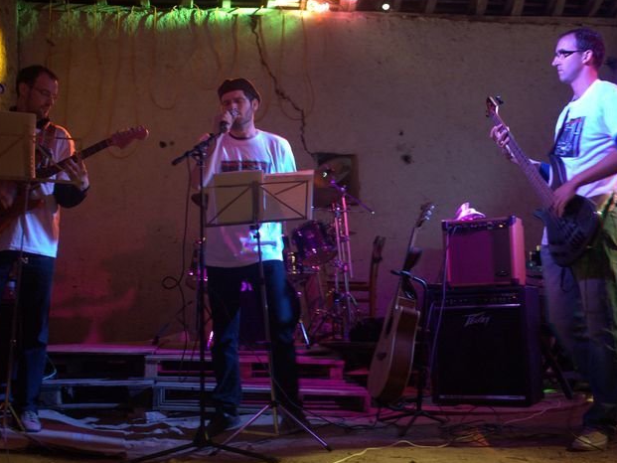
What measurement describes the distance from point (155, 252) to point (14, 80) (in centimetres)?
243

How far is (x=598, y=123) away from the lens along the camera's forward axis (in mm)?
3658

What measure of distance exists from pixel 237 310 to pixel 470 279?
1.92 m

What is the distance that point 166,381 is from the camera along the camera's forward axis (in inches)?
200

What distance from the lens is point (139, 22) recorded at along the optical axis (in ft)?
25.3

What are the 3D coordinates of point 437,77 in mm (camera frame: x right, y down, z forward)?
(1513, -1812, 8003)

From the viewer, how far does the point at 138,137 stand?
4.04 m

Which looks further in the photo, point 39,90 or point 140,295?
point 140,295

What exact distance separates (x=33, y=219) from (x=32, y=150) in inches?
27.2

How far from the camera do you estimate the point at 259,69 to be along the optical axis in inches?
306

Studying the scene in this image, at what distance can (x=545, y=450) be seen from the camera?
146 inches

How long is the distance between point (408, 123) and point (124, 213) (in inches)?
134

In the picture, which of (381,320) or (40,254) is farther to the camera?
(381,320)

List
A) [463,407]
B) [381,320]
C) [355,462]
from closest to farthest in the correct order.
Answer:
[355,462] < [463,407] < [381,320]

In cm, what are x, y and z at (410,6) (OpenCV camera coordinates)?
(121, -267, 807)

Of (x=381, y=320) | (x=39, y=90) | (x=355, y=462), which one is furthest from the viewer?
(x=381, y=320)

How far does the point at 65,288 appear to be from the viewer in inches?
288

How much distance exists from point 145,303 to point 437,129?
387 cm

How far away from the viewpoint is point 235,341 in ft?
13.8

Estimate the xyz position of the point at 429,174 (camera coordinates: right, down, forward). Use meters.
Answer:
(1.40, -0.66, 7.91)

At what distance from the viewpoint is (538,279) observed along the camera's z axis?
24.2 feet

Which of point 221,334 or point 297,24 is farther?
point 297,24

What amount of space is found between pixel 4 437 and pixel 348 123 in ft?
17.8
